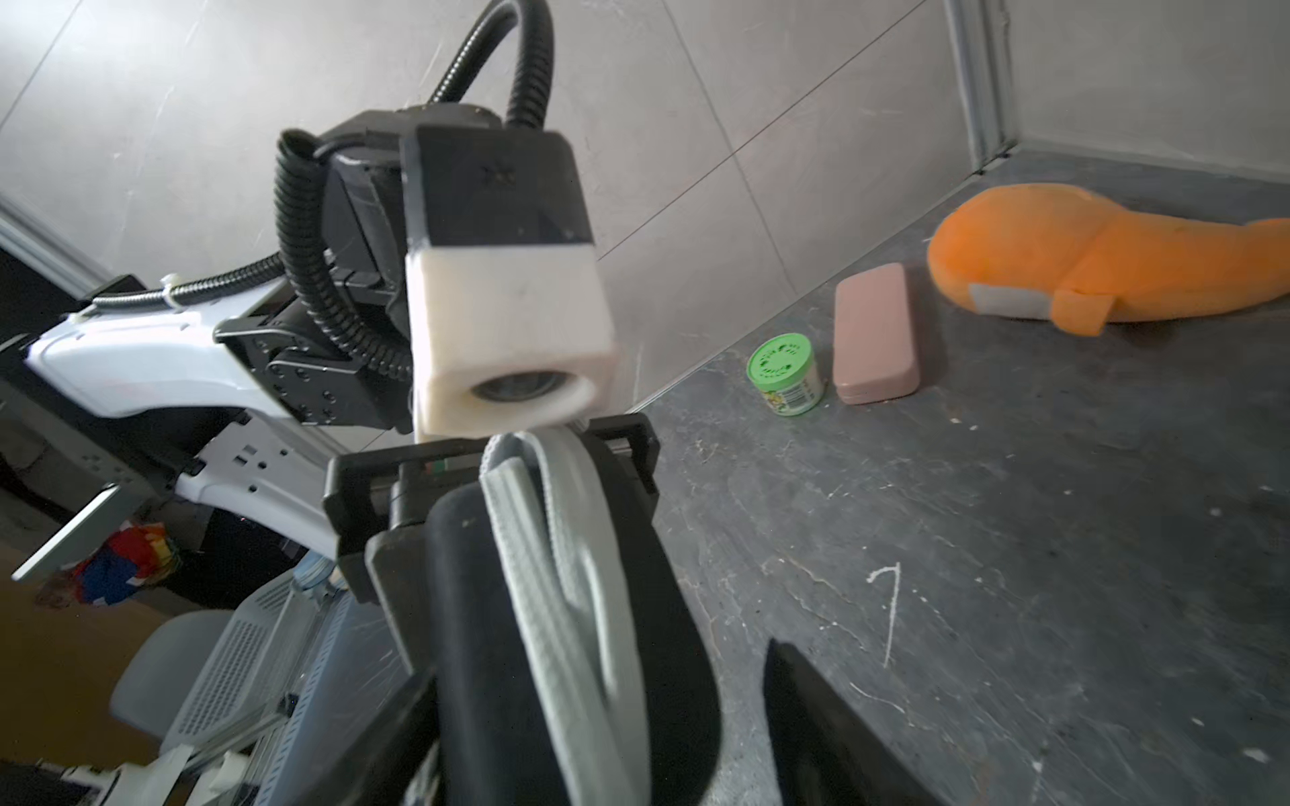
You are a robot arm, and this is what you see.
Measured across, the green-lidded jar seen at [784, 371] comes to 6 cm.
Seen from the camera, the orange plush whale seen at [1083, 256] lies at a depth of 32 cm.
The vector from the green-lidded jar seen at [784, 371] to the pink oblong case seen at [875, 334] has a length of 9 cm.
